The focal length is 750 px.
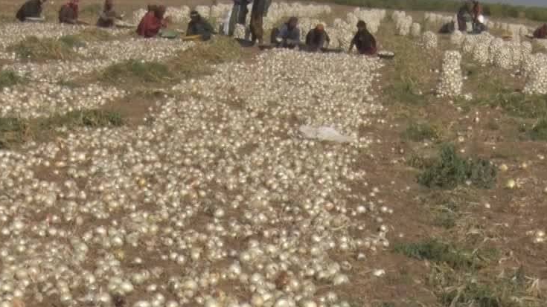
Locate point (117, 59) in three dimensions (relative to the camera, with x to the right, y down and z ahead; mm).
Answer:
(-5024, -3048, 24335)

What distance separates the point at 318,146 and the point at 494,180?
135 inches

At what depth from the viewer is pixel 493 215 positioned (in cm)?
1154

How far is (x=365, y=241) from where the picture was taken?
994 centimetres

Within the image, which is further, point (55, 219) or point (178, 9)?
point (178, 9)

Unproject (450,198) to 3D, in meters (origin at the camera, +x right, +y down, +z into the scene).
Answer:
(2.81, 0.73, 12.09)

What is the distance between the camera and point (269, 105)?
1856cm

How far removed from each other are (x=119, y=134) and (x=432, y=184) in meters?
5.94

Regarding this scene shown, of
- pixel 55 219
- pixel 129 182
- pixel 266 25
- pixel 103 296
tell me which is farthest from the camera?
pixel 266 25

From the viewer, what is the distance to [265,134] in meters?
15.7

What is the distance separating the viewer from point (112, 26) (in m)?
36.2

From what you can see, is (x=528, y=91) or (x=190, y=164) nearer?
(x=190, y=164)

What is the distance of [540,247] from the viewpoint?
33.6 feet

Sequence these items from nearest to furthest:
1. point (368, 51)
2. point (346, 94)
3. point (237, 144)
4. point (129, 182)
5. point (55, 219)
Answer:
point (55, 219) < point (129, 182) < point (237, 144) < point (346, 94) < point (368, 51)

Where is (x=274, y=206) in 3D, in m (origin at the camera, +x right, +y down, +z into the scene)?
(0.02, 0.78, 11.15)

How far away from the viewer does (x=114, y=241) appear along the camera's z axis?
29.9 feet

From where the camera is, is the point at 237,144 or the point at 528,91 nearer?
the point at 237,144

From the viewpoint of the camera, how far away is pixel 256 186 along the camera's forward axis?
39.3 feet

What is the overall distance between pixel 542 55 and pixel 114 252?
25224 mm

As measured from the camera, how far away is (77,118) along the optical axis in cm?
1510

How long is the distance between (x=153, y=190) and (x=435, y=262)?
434 centimetres

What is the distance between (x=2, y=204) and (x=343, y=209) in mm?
4809

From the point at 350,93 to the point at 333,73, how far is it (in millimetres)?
3654
